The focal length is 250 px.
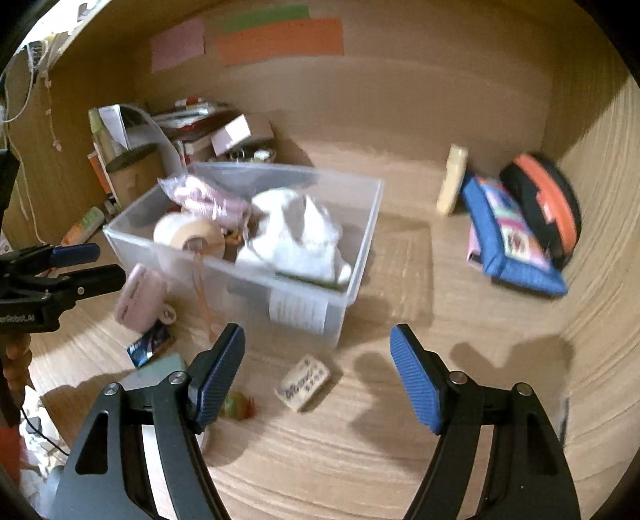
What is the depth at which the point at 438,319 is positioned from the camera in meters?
0.201

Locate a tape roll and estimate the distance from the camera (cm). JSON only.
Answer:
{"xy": [188, 236], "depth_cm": 19.9}

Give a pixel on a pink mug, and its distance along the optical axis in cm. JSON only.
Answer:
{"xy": [138, 296], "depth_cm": 15.9}

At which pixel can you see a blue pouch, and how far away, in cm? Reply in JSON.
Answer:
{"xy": [508, 236], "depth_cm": 19.0}

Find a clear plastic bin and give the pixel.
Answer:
[360,240]

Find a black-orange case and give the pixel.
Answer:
(544,204)

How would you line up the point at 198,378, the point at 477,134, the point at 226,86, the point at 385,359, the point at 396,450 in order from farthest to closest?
the point at 226,86
the point at 477,134
the point at 385,359
the point at 396,450
the point at 198,378

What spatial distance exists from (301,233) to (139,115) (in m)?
0.295

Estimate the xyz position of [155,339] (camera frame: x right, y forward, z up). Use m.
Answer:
(-0.143, 0.180, -0.066)

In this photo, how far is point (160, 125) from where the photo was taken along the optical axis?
268 mm

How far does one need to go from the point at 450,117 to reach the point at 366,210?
19.8 centimetres

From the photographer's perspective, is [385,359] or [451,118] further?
[451,118]

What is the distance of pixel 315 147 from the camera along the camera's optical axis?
0.363m

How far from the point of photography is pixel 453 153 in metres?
0.261

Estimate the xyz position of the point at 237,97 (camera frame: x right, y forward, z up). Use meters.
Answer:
(-0.133, 0.328, 0.282)

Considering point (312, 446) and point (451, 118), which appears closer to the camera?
point (312, 446)

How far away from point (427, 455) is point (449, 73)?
0.413m

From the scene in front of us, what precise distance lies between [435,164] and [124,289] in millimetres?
410

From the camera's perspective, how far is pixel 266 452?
0.418ft

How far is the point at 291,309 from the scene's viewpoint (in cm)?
15.9

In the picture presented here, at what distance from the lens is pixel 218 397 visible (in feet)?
0.237

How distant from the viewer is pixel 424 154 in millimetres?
316

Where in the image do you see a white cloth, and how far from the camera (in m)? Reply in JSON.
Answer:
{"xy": [296, 231], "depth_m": 0.213}
